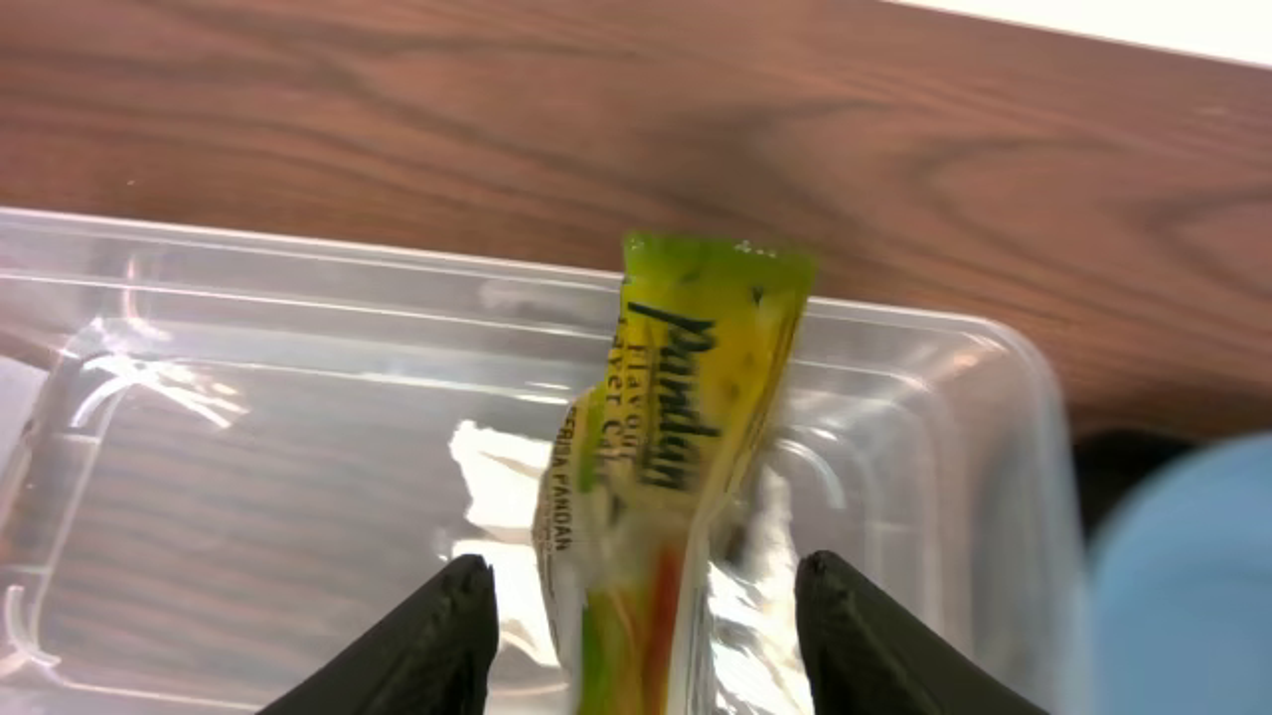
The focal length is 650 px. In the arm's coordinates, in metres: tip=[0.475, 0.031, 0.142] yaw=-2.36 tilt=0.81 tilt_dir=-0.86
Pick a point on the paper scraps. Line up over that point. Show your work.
Paper scraps: at (497, 477)
Spot straight below the gripper: (609, 589)
Gap right in the picture ~ -0.042 m
Gap up in the picture ~ 0.039 m
Picture right, in the arm's axes = (cos(yaw), sin(yaw)) = (cos(-2.36), sin(-2.36)) = (-0.710, -0.704)
Picture up, in the arm's axes = (-sin(yaw), cos(yaw)) = (0.704, -0.710)
Move = gap right * picture right + gap up * picture up = -0.042 * (-0.710, -0.704) + 0.039 * (0.704, -0.710) = (0.057, 0.002) m
Target = tip + move = (0.475, 0.031) + (0.057, 0.002) = (0.532, 0.033) m
Length of the move = sqrt(0.057**2 + 0.002**2) = 0.057 m
Already lined up (within 0.02 m)? 0.057 >= 0.02, so no
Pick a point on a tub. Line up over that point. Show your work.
Tub: at (241, 398)
Spot straight below the gripper: (609, 589)
Gap right in the picture ~ -0.142 m
Gap up in the picture ~ 0.067 m
Picture right, in the arm's axes = (cos(yaw), sin(yaw)) = (cos(-2.36), sin(-2.36)) = (-0.710, -0.704)
Picture up, in the arm's axes = (-sin(yaw), cos(yaw)) = (0.704, -0.710)
Move = gap right * picture right + gap up * picture up = -0.142 * (-0.710, -0.704) + 0.067 * (0.704, -0.710) = (0.148, 0.052) m
Target = tip + move = (0.475, 0.031) + (0.148, 0.052) = (0.623, 0.083) m
Length of the move = sqrt(0.148**2 + 0.052**2) = 0.157 m
Already lined up (within 0.02 m)? 0.157 >= 0.02, so no
